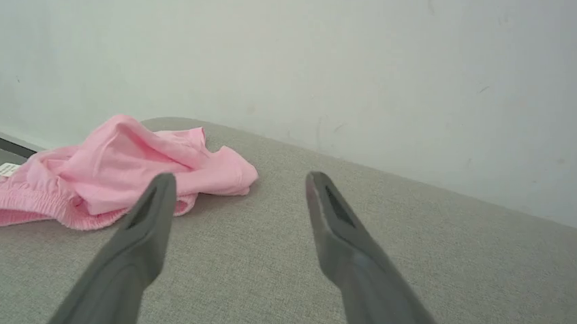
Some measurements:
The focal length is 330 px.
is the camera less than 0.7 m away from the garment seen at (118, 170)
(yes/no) Yes
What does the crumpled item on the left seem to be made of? Soft fabric
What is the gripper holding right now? The gripper isn't holding anything.
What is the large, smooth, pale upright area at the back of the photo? It looks like a plain pale wall.
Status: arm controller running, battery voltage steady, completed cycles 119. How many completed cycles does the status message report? 119 cycles
